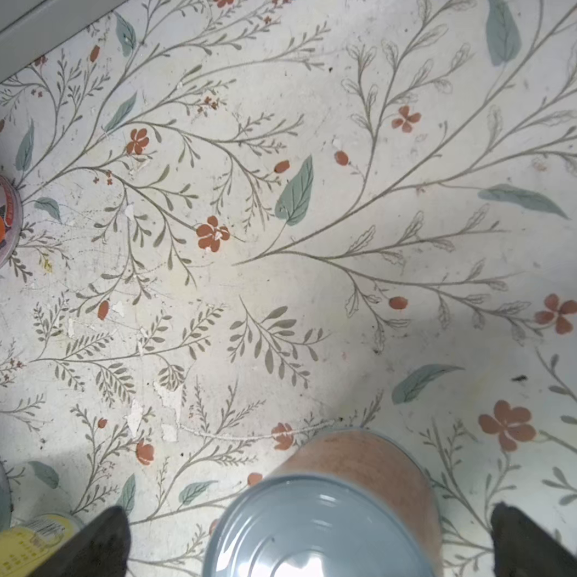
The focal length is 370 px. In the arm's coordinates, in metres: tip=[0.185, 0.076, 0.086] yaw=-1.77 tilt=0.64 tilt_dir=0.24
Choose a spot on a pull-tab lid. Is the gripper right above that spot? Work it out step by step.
Pull-tab lid: at (319, 576)
Going straight down, the gripper lands at: (323, 507)
Gap right in the picture ~ -0.001 m
Gap up in the picture ~ -0.019 m
Picture right, in the arm's axes = (cos(yaw), sin(yaw)) = (cos(-1.77), sin(-1.77)) = (-0.198, -0.980)
Picture up, in the arm's axes = (-sin(yaw), cos(yaw)) = (0.980, -0.198)
Move = gap right * picture right + gap up * picture up = -0.001 * (-0.198, -0.980) + (-0.019) * (0.980, -0.198) = (-0.018, 0.005) m
New position = tip + move = (0.185, 0.076) + (-0.018, 0.005) = (0.167, 0.081) m
Distance to move = sqrt((-0.018)**2 + 0.005**2) = 0.019 m
Lined up (within 0.02 m)? 0.019 < 0.02, so yes
